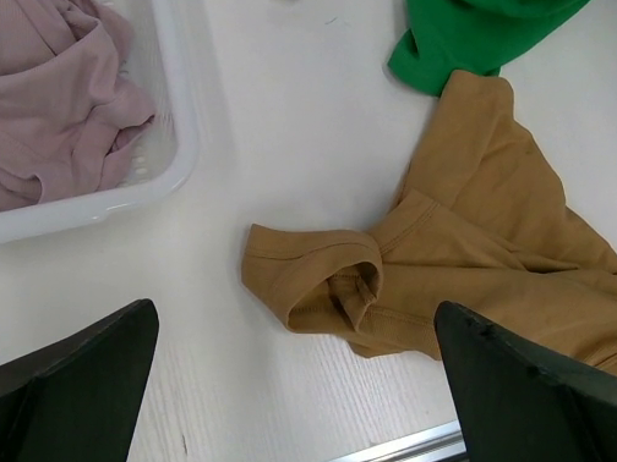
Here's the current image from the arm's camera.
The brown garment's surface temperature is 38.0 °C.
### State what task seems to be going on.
Picking up or sorting clothes

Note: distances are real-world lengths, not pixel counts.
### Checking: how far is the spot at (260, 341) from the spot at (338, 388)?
Around 7.1 centimeters

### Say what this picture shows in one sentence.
A brown garment lies crumpled on a white surface between two dark gripper fingers, with a green cloth and a white bin holding pinkish fabric nearby.

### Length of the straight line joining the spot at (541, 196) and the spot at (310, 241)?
Around 20.3 centimeters

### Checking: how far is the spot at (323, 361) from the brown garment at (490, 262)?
Around 14.7 centimeters

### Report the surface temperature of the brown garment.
38.0 °C

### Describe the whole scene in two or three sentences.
A crumpled brown garment lies on a white tabletop, with a green piece of fabric next to it at the top. At the upper left, a whitish plastic bin holds a dusty pink cloth. Two dark gripper fingers reach in from the lower left and lower right, and a metal strip runs along the table's edge at the bottom.

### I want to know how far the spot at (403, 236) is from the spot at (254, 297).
Around 12.5 centimeters

